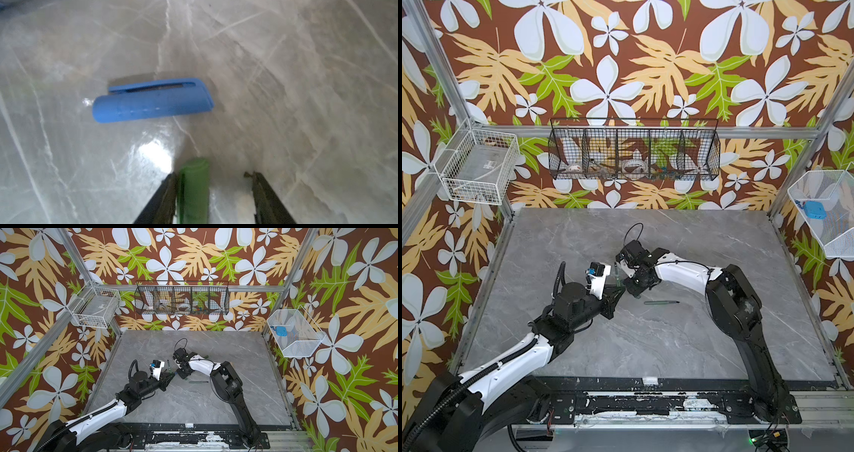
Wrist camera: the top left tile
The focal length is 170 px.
Operator: Is the blue cap seen at (x=152, y=99) left or right of the gripper, and by how much?
(A) 2.8 centimetres right
(B) 2.8 centimetres left
Robot: (B)
Operator: How much left-right adjustment before the fingers are lined up with the green cap seen at (x=194, y=187)?
Robot: 0.9 centimetres left.
Operator: The blue cap seen at (x=152, y=99): how far above or below the gripper axis, as the wrist camera sees it?
(A) 4.5 centimetres down
(B) 4.5 centimetres up
Robot: (B)
